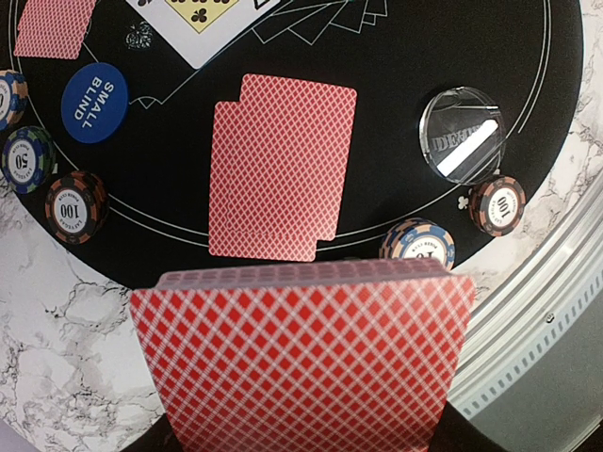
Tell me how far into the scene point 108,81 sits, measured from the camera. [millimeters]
143mm
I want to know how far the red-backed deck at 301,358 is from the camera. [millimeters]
54mm
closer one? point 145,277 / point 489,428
point 145,277
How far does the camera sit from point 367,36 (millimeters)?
155mm
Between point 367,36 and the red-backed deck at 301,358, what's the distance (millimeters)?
171mm
